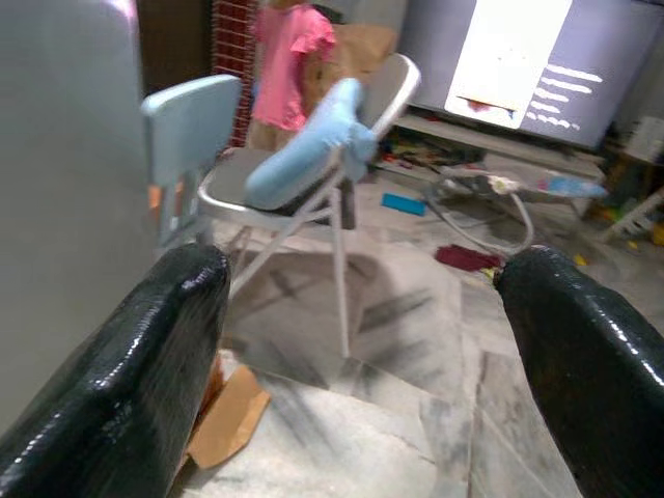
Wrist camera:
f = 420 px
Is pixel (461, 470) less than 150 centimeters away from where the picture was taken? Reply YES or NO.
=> YES
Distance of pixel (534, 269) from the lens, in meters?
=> 0.088 meters.
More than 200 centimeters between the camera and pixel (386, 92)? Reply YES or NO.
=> NO
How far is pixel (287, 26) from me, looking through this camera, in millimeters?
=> Roughly 1178 millimeters.
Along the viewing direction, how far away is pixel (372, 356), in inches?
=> 44.6 inches from the camera.
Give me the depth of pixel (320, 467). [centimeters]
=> Maybe 86.0 centimeters.
